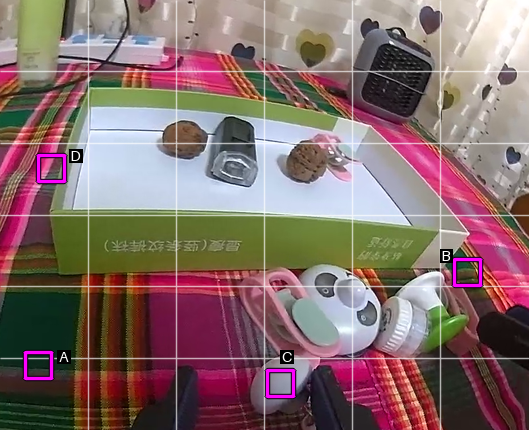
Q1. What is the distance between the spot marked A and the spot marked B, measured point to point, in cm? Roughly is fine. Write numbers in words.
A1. Twenty-eight centimetres.

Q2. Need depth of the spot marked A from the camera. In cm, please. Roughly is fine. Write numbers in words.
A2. Ten centimetres.

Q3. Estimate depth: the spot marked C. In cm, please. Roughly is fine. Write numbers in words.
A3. Eleven centimetres.

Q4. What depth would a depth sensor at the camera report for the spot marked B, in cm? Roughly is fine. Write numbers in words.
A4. Twenty-four centimetres.

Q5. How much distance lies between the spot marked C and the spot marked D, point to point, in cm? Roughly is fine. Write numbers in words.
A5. Nineteen centimetres.

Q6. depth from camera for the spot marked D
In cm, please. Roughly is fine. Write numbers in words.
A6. Nineteen centimetres.

